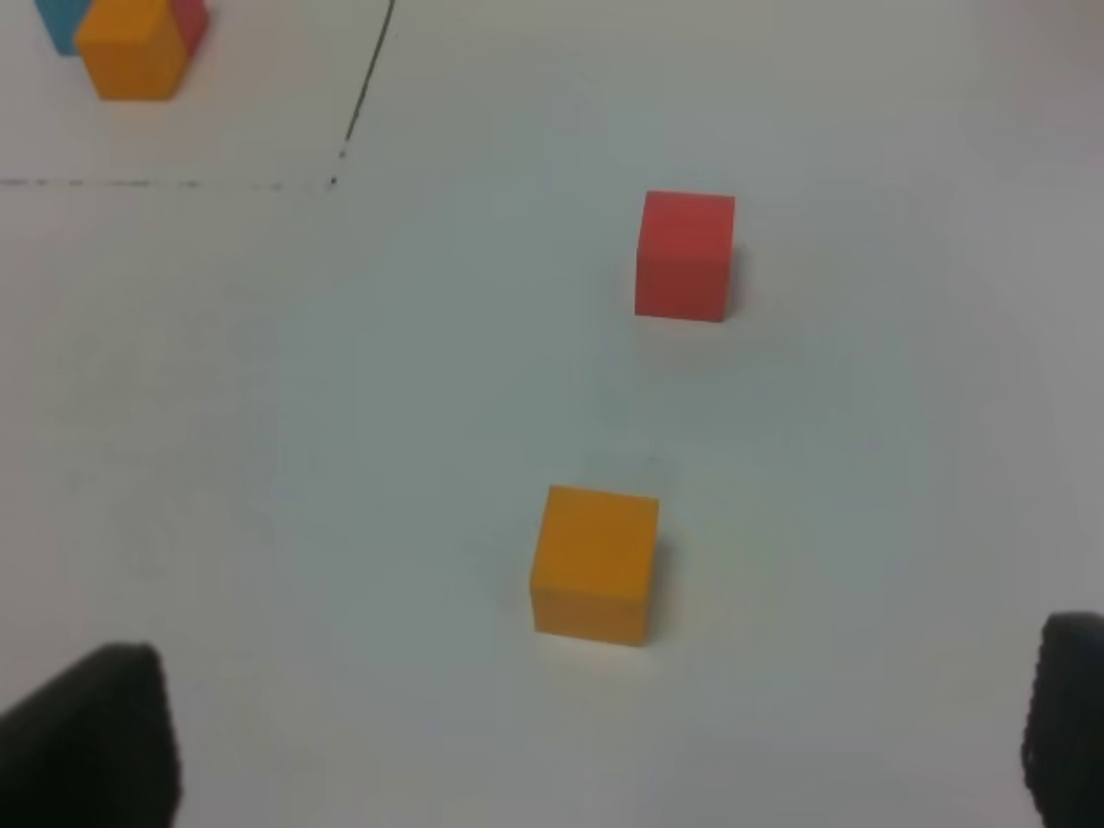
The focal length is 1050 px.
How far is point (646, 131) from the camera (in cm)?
55.8
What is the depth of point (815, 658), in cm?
37.6
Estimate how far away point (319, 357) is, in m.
0.458
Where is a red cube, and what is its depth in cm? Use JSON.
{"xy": [685, 257], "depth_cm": 44.6}
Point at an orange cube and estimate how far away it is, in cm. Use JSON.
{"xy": [595, 563], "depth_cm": 35.6}
